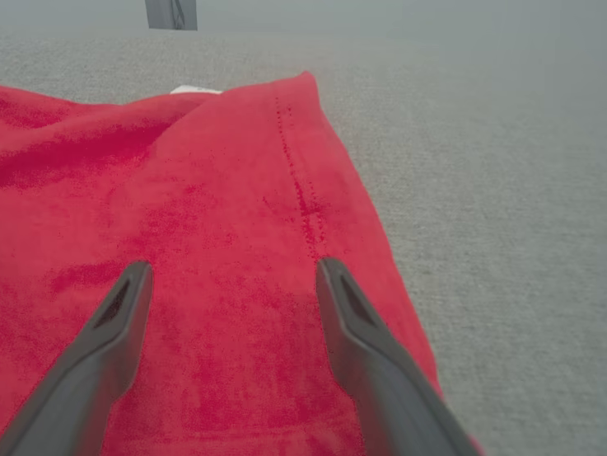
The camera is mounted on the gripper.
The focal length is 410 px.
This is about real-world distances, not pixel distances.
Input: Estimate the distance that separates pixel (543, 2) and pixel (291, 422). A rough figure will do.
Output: 64 centimeters
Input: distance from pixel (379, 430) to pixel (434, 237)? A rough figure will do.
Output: 9 centimeters
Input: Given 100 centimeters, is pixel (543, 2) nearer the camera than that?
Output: Yes
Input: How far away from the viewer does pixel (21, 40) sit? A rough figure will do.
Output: 23 centimeters
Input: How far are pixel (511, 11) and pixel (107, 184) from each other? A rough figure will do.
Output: 59 centimeters
